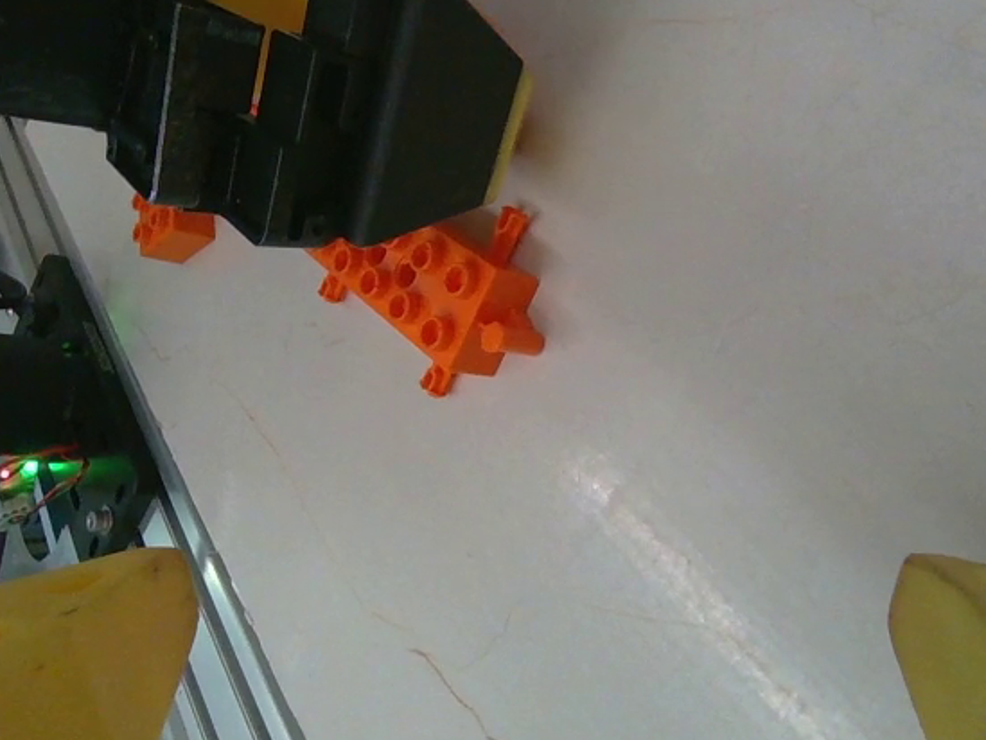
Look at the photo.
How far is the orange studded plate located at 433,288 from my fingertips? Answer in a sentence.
The distance separating the orange studded plate located at 433,288 from the fingertips is 11.8 cm.
